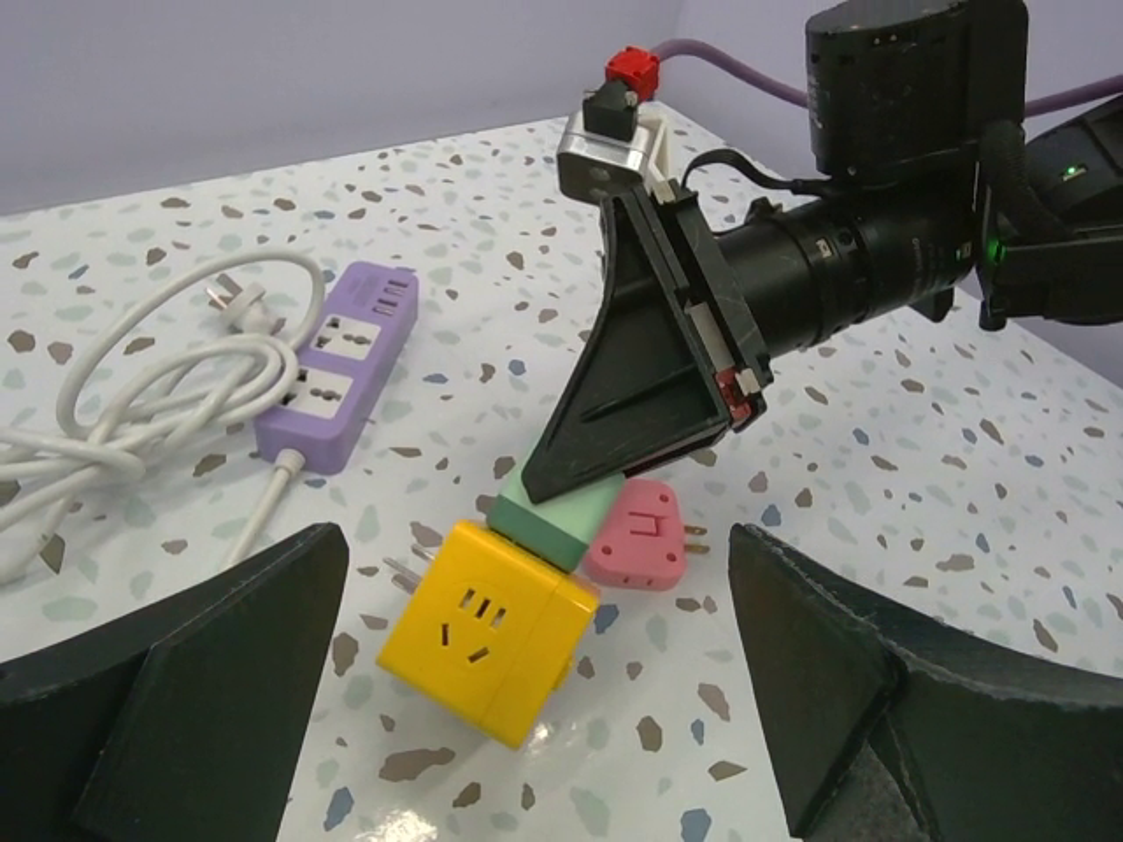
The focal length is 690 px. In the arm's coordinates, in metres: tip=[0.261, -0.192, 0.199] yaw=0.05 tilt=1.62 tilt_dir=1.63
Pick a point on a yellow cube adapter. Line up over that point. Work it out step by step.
Yellow cube adapter: at (488, 630)
Where the gripper would land: (485, 733)
Error right in the image ~ -0.003 m
Error up in the image ~ 0.028 m
Image right, in the arm's axes = (cos(yaw), sin(yaw)) = (cos(0.05), sin(0.05)) = (0.999, 0.050)
Image up, in the arm's axes = (-sin(yaw), cos(yaw)) = (-0.050, 0.999)
Move = error right * image right + error up * image up = -0.003 * (0.999, 0.050) + 0.028 * (-0.050, 0.999) = (-0.004, 0.028) m
Target = tip + move = (0.261, -0.192) + (-0.004, 0.028) = (0.257, -0.164) m
Length of the move = sqrt((-0.004)**2 + 0.028**2) = 0.028 m
Lined up already (within 0.02 m)? 0.028 >= 0.02, so no
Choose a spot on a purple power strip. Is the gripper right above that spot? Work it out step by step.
Purple power strip: at (348, 358)
Where the gripper would land: (485, 733)
Error right in the image ~ -0.094 m
Error up in the image ~ 0.221 m
Image right, in the arm's axes = (cos(yaw), sin(yaw)) = (cos(0.05), sin(0.05)) = (0.999, 0.050)
Image up, in the arm's axes = (-sin(yaw), cos(yaw)) = (-0.050, 0.999)
Move = error right * image right + error up * image up = -0.094 * (0.999, 0.050) + 0.221 * (-0.050, 0.999) = (-0.105, 0.216) m
Target = tip + move = (0.261, -0.192) + (-0.105, 0.216) = (0.156, 0.024) m
Length of the move = sqrt((-0.105)**2 + 0.216**2) = 0.240 m
Lined up (within 0.02 m)? 0.240 >= 0.02, so no
